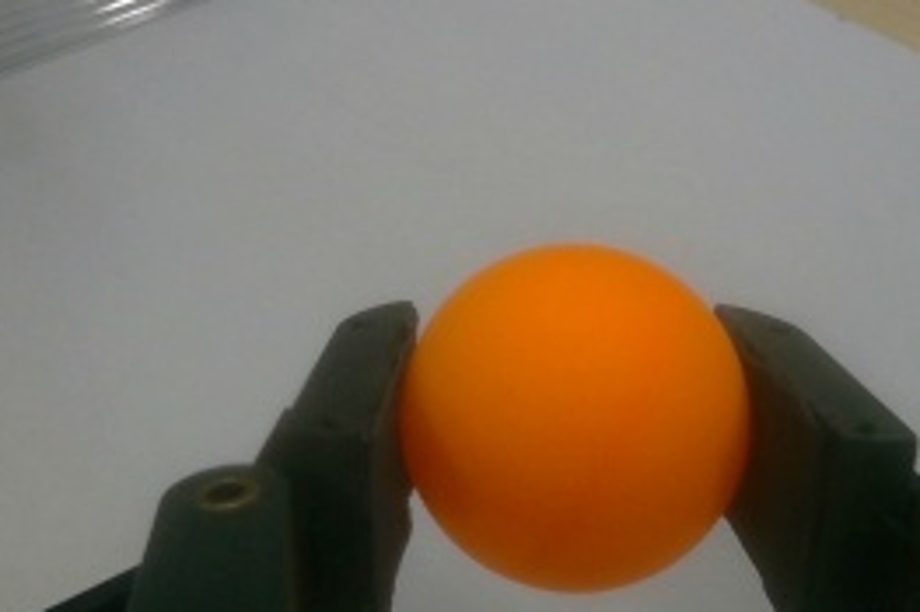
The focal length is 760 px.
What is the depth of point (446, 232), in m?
0.244
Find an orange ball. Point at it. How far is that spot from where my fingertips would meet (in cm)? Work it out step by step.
Where the fingertips would meet: pixel (552, 355), depth ≈ 11.2 cm
Orange ball: pixel (571, 396), depth ≈ 7.4 cm
Forward = object depth − fingertip depth = 7.4 − 11.2 = -3.8 cm
Right of the fingertips ≈ -0.1 cm
Down from the fingertips ≈ 0.2 cm
Total distance = √(forward² + right² + down²) = √((-3.8)² + (-0.1)² + 0.2²) = 3.8 cm
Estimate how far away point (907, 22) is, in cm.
36.9
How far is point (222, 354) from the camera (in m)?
0.211
